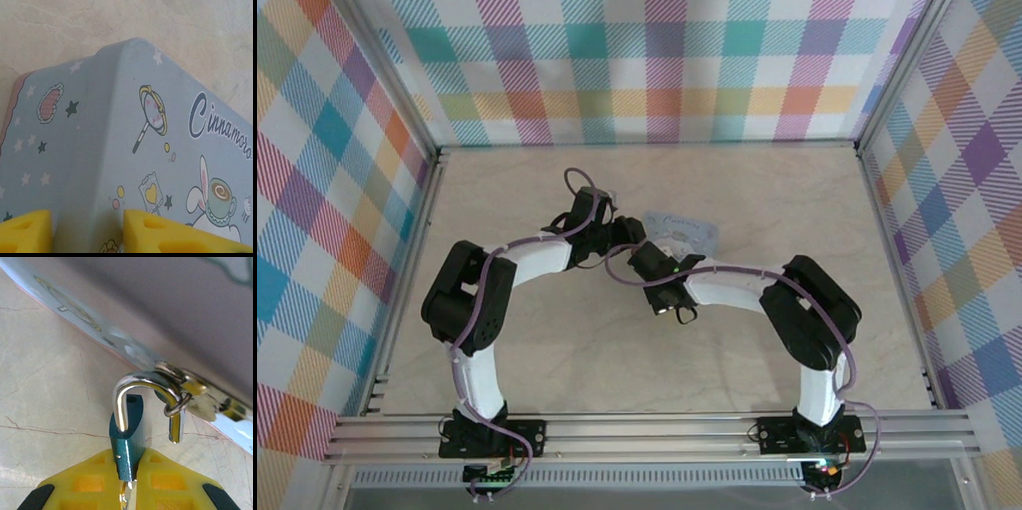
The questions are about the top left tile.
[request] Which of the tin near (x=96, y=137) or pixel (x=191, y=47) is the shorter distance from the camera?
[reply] Going with the tin near (x=96, y=137).
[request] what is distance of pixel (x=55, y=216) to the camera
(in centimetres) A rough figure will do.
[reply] It's roughly 9 cm from the lens.
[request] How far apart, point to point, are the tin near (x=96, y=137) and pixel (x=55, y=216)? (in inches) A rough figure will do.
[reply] About 1 in apart.
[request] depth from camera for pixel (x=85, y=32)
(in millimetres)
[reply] 184 mm from the camera.
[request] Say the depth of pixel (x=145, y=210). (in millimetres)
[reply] Roughly 103 mm from the viewpoint.
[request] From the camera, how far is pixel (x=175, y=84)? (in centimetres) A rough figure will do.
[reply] Around 12 cm.
